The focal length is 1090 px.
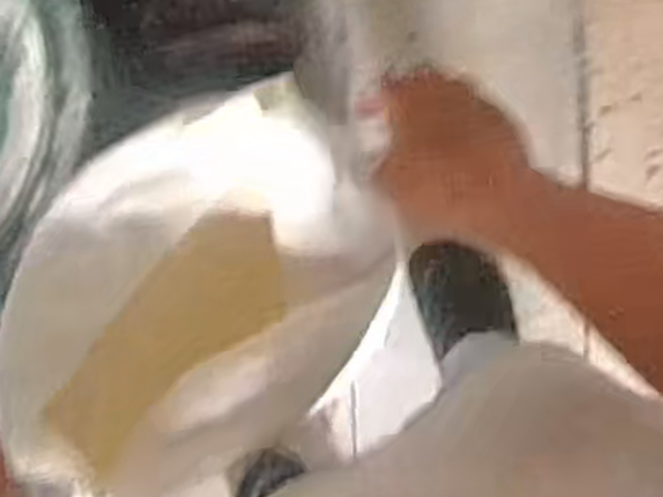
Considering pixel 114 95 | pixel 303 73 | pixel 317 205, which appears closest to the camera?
pixel 317 205

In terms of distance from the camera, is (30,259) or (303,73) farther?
(303,73)

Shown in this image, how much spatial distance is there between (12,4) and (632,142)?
2.779ft

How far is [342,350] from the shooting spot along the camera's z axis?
0.86 metres

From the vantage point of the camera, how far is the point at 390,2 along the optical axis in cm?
144.0

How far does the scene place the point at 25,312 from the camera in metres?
0.83

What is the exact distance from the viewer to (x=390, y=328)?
1406 mm

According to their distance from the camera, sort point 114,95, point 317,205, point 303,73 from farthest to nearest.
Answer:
1. point 303,73
2. point 114,95
3. point 317,205

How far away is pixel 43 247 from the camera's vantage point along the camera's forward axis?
2.725 feet

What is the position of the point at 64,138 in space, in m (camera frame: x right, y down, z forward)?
(-0.208, -0.085, 0.867)

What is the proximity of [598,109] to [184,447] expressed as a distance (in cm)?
81.0

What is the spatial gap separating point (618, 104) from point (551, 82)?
9.3 cm

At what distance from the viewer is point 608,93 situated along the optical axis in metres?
1.41

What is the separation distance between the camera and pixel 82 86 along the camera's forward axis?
2.869ft

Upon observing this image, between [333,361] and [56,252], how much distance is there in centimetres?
22.8

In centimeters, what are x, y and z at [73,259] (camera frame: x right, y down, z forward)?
(-19.4, 0.8, 83.9)

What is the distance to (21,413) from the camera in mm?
829

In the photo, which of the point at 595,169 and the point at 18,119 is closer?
the point at 18,119

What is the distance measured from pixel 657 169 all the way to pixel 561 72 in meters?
0.18

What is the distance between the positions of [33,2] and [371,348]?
2.274ft

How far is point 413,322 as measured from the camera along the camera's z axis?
140.2 cm

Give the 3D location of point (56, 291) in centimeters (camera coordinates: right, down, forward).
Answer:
(-20.7, 3.3, 83.7)
